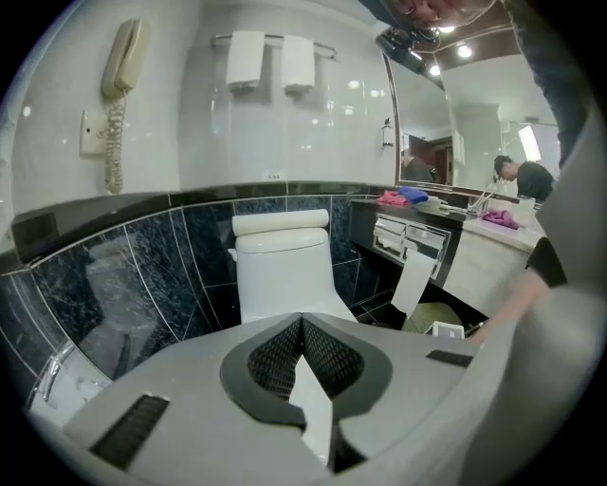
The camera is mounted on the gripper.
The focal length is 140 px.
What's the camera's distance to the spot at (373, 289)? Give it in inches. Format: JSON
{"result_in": 41.2}
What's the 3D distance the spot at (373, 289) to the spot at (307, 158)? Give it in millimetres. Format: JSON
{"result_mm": 1048}
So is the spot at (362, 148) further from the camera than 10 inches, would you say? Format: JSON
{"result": true}
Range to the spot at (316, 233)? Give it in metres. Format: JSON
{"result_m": 0.554}
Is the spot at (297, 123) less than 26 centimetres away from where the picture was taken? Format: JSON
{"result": false}
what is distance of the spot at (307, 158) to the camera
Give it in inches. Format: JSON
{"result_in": 23.3}
